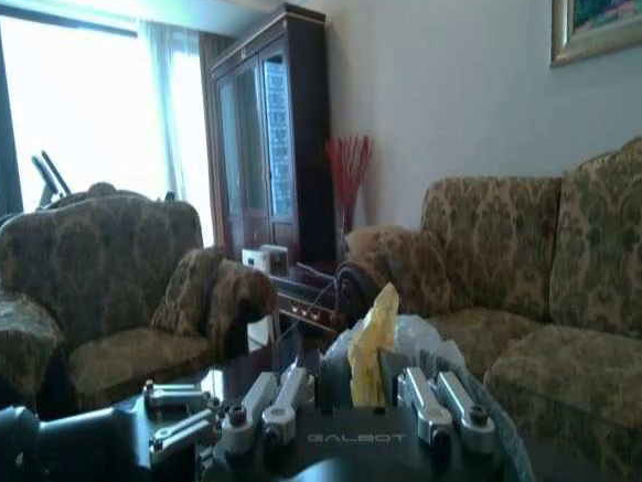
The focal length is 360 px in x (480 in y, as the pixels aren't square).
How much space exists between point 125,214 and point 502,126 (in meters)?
2.157

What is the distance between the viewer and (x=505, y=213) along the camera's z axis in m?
1.764

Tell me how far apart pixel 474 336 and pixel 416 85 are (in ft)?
4.922

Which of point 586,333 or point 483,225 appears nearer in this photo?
point 586,333

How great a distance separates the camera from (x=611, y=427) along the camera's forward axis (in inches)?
37.01

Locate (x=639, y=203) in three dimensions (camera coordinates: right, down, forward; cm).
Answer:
(124.7, -11.0, 137.5)

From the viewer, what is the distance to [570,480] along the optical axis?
682mm

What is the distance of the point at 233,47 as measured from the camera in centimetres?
365.4

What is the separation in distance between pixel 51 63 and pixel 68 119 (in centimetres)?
39.7

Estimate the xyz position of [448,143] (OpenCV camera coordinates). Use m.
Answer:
(0.822, -0.471, 2.309)

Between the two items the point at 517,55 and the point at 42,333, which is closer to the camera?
the point at 42,333

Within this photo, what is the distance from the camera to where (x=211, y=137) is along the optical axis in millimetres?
4170

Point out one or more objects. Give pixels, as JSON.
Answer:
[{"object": "pale yellow scrap", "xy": [368, 343]}]

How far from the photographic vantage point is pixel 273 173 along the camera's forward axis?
10.773ft

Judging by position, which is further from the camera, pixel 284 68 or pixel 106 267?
pixel 284 68

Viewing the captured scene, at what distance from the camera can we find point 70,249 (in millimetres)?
1801

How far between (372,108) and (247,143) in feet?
4.727

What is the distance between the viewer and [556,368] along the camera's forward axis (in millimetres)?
1143
